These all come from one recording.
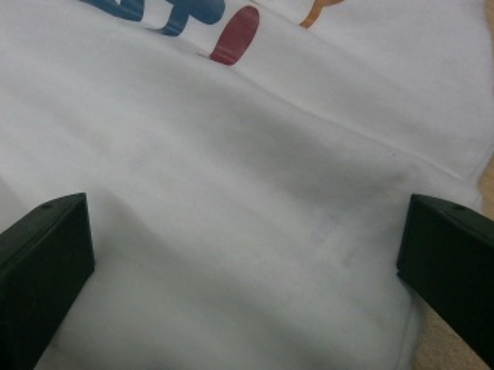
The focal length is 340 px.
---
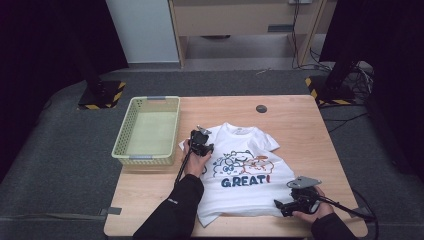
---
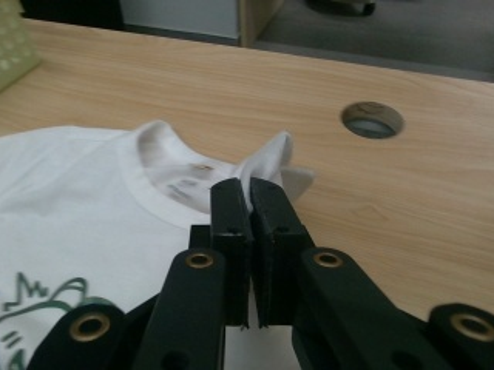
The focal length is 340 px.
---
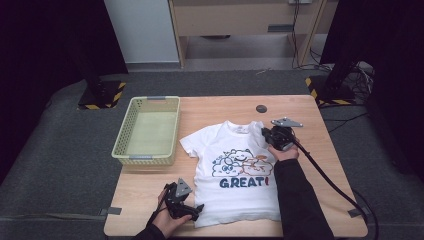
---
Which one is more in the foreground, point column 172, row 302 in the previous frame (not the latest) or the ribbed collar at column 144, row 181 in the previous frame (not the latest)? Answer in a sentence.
Of point column 172, row 302 in the previous frame (not the latest) and the ribbed collar at column 144, row 181 in the previous frame (not the latest), nearest the camera position is point column 172, row 302 in the previous frame (not the latest).
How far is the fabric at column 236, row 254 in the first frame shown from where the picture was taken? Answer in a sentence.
The fabric at column 236, row 254 in the first frame shown has a depth from the camera of 87 millimeters.
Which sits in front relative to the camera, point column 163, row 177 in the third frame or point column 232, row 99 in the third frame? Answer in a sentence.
From the camera's viewpoint, the closer of point column 163, row 177 in the third frame and point column 232, row 99 in the third frame is point column 163, row 177 in the third frame.
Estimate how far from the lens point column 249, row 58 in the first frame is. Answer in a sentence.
Point column 249, row 58 in the first frame appears at a camera distance of 112 millimeters.
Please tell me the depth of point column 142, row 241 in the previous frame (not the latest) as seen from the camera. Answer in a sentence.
Point column 142, row 241 in the previous frame (not the latest) has a depth from the camera of 210 millimeters.
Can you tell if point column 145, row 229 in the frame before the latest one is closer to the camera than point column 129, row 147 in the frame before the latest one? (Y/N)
Y.
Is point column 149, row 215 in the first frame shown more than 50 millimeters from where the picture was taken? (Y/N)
Y.
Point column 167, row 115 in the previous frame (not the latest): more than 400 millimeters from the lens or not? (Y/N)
N.
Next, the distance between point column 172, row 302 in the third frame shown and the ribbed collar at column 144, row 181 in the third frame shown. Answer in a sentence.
Taking depth into account, point column 172, row 302 in the third frame shown and the ribbed collar at column 144, row 181 in the third frame shown are 194 millimeters apart.
